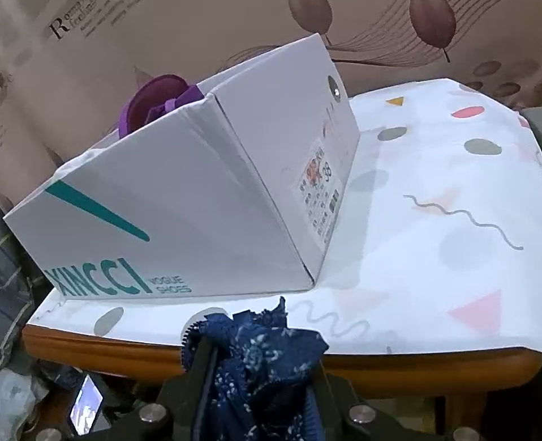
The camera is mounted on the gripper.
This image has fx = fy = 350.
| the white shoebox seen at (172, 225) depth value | 18.7 cm |
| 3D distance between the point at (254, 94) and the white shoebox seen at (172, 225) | 8.3 cm |
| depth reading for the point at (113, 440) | 5.9 cm |
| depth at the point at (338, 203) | 24.4 cm |
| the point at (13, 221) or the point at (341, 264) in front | The point at (341, 264) |
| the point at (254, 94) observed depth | 16.9 cm |
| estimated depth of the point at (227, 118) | 14.5 cm |
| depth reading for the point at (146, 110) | 27.0 cm |
